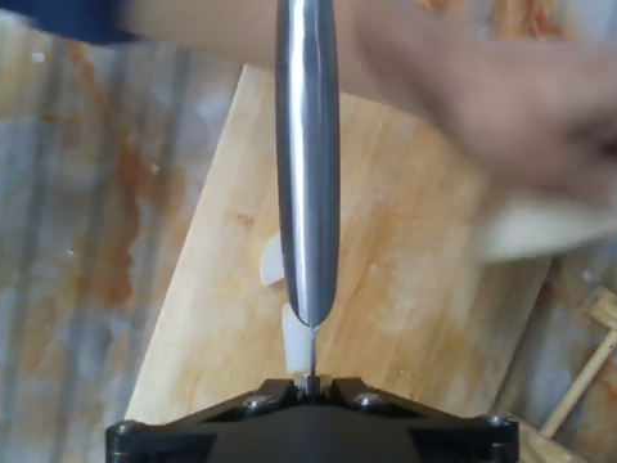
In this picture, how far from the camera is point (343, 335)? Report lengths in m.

The camera is 0.389 m from point (343, 335).

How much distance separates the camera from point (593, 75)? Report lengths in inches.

Somewhere near 9.0 in.

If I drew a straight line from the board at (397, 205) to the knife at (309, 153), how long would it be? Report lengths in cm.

Looks like 24.7 cm.

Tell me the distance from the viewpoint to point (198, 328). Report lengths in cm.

It's 38.9 cm away.

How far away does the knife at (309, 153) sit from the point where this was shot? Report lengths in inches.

Approximately 5.6 in.

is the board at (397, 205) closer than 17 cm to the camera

no

